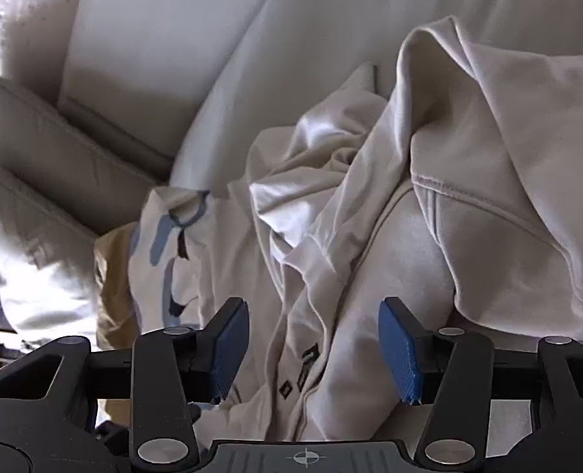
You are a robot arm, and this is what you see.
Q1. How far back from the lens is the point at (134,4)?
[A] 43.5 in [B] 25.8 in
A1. [B]

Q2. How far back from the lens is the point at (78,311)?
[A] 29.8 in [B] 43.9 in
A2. [B]

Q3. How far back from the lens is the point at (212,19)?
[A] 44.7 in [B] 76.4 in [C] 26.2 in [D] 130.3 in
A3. [C]

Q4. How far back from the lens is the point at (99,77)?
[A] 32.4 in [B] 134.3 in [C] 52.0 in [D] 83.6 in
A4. [A]

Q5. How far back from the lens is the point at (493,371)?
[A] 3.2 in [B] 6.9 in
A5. [A]

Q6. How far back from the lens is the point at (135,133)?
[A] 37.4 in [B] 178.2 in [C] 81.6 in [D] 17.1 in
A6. [A]

